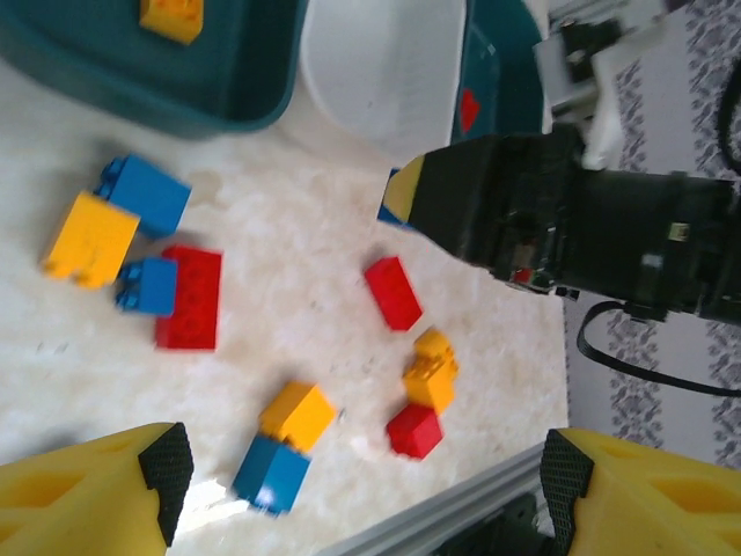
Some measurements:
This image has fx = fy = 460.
[request] I need the approach-axis distance from the fingertips to the yellow lego @ <88, 249>. Measure in cm.
[reply] Approximately 14.6cm.
[request] am i left of the red lego @ <189, 329>
True or false?
[reply] false
[request] In 3D, how far are the fingertips from the blue lego @ <132, 184> in cm?
[reply] My estimate: 22.0cm.
[request] Based on this wrist cam shot, is the yellow lego @ <88, 249> left of where the TCP is now? True or false?
[reply] true
